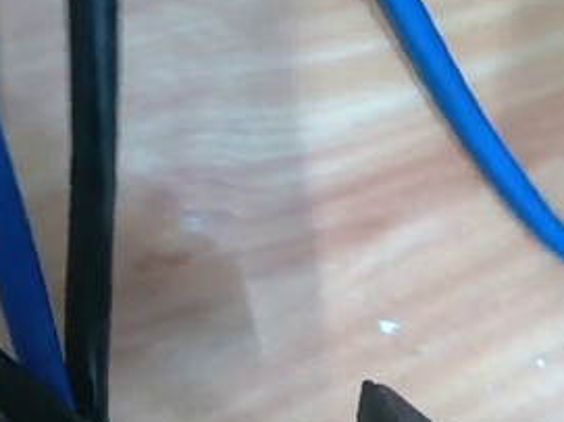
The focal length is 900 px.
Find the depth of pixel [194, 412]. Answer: 16.3 centimeters.
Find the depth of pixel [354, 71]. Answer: 15.8 centimeters.
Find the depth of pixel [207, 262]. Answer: 15.5 centimeters.
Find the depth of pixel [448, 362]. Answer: 19.2 centimeters.
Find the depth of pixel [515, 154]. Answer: 18.3 centimeters.
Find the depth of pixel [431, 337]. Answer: 18.7 centimeters.
